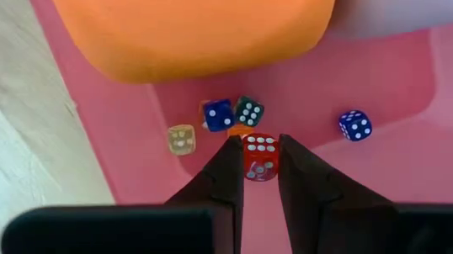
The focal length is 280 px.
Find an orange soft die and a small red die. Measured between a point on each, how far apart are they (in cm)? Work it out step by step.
Orange soft die: pixel (188, 10), depth ≈ 6.6 cm
Small red die: pixel (260, 151), depth ≈ 9.9 cm
Difference in the image plane ≈ 4.5 cm
Depth difference = 9.9 - 6.6 = 3.3 cm
Straight-line distance = sqrt(difference in the image plane^2 + depth difference^2) = sqrt(4.5^2 + 3.3^2) = 5.6 cm
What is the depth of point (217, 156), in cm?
8.4
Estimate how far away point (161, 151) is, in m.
0.15
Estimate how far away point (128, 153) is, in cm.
15.2
